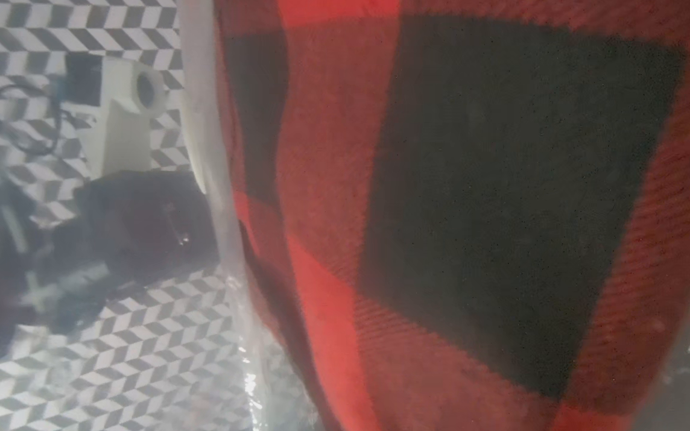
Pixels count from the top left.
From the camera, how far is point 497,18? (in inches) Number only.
2.1

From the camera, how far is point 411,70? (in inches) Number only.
2.5

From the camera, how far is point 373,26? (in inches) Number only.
2.7

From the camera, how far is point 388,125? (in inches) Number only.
2.7

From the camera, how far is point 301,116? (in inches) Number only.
3.5

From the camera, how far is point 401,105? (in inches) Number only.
2.6

